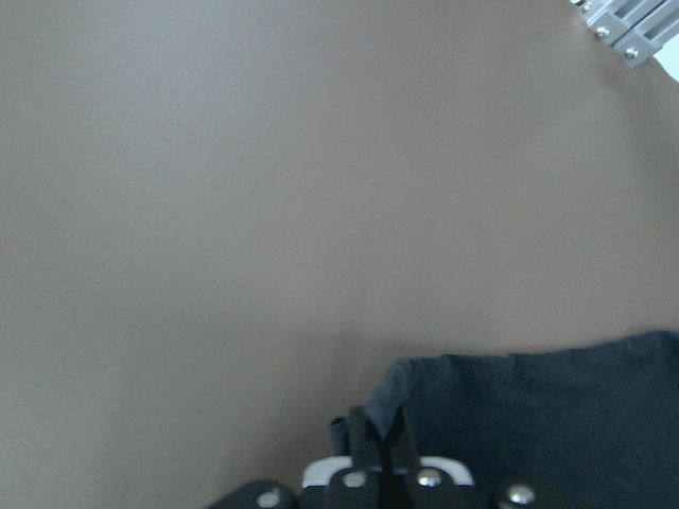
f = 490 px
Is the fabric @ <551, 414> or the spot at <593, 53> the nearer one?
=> fabric @ <551, 414>
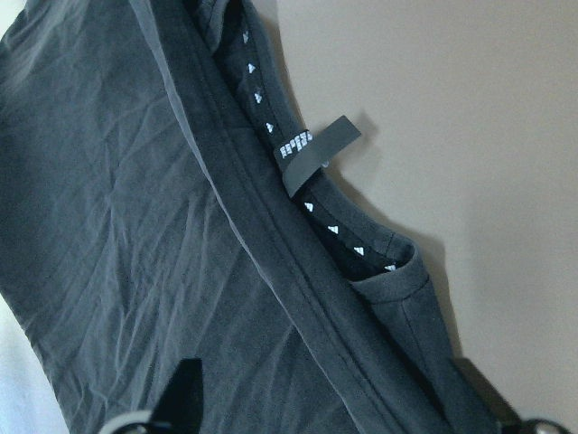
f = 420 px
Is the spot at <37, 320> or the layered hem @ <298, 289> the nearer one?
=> layered hem @ <298, 289>
